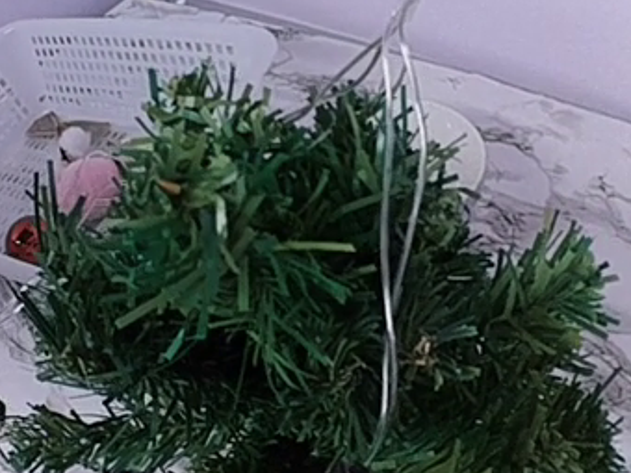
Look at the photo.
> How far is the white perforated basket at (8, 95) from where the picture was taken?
From the lens, the white perforated basket at (8, 95) is about 24.0 inches away.
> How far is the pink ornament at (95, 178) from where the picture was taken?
From the lens, the pink ornament at (95, 178) is about 19.6 inches away.
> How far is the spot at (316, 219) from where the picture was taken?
From the lens, the spot at (316, 219) is about 5.3 inches away.
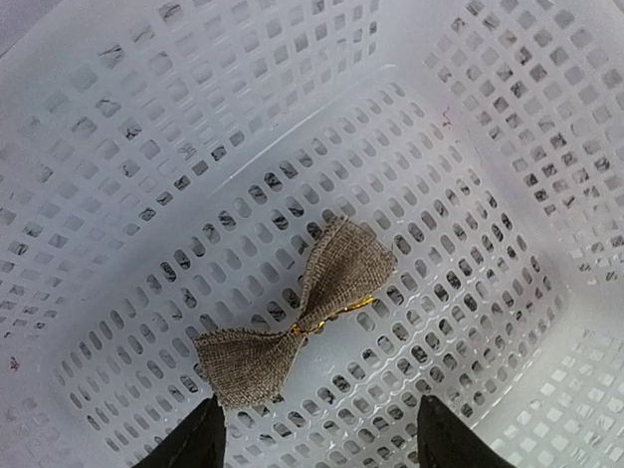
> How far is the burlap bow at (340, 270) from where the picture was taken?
From the lens, the burlap bow at (340, 270) is about 5.8 inches away.
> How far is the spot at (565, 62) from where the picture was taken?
From the lens, the spot at (565, 62) is about 3.9 inches away.
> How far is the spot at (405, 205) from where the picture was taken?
From the lens, the spot at (405, 205) is about 6.5 inches away.
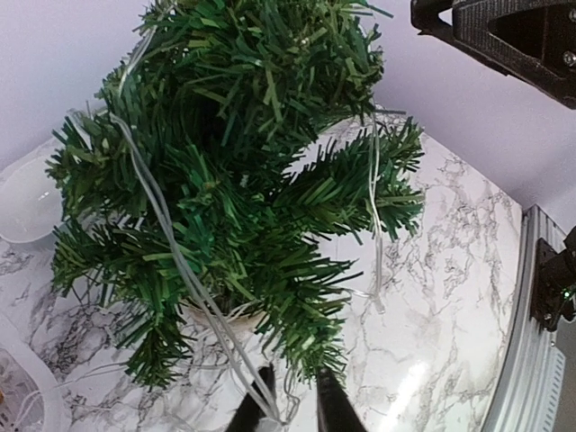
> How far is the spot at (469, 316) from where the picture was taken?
From the lens, the spot at (469, 316) is about 13.2 inches away.
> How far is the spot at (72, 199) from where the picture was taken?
From the lens, the spot at (72, 199) is about 3.8 inches away.
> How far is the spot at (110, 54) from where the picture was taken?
From the lens, the spot at (110, 54) is about 14.5 inches away.
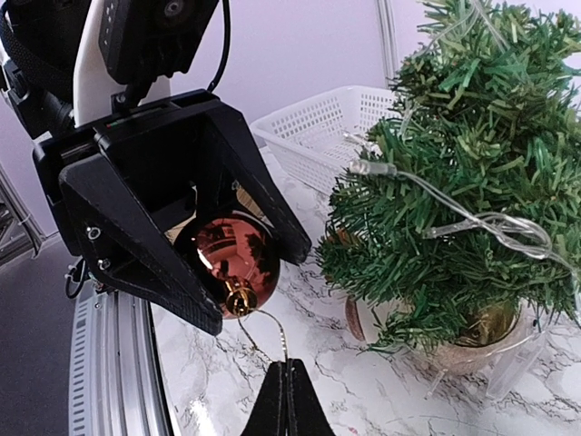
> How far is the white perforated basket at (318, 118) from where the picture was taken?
From the lens, the white perforated basket at (318, 118) is about 24.3 inches away.
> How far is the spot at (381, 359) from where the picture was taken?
From the lens, the spot at (381, 359) is about 10.5 inches away.
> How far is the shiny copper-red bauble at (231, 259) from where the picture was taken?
From the lens, the shiny copper-red bauble at (231, 259) is about 4.5 inches away.
